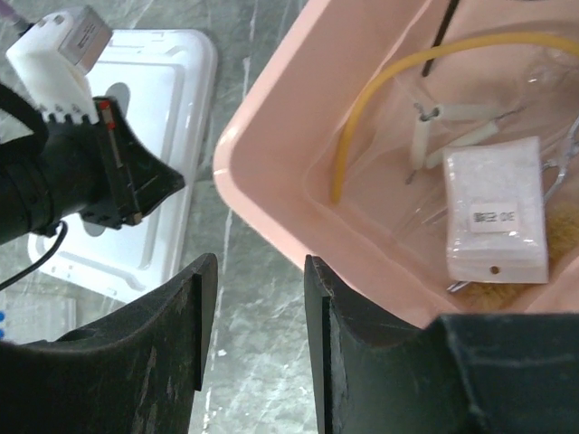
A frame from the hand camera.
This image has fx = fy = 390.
| distance camera to the white tray at (120, 262) | 17.2 inches |
| L/R of the white tray at (120, 262) w.r.t. gripper | left |
| the pink bin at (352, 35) sideways distance from gripper | right: 2.0 inches |
| the pink bin forward offset from the fingertips along the gripper's axis | 6.0 inches |
